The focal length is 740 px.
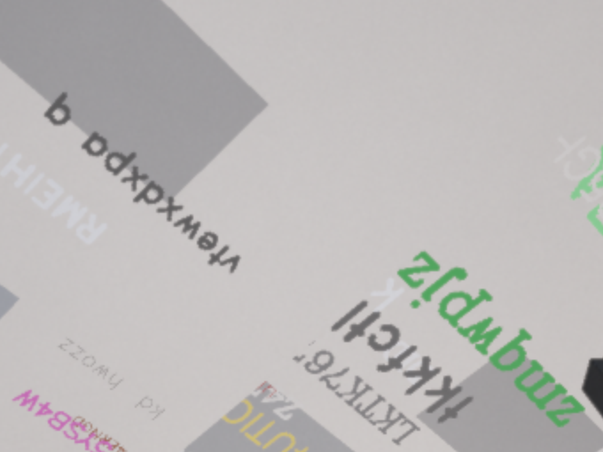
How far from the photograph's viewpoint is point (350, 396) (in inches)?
6.91

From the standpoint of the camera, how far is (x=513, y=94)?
150 mm

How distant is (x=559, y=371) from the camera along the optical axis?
0.595 feet

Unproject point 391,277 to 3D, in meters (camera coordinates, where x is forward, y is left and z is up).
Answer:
(0.163, -0.019, -0.011)

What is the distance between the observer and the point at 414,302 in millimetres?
167

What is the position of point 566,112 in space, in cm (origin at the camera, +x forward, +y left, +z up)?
(15.3, -5.1, 2.2)

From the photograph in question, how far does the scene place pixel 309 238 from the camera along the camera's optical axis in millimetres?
156

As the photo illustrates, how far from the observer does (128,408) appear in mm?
168

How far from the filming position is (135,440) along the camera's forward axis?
0.564 feet

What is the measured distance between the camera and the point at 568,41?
0.483 feet

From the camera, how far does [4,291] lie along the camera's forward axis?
150 mm
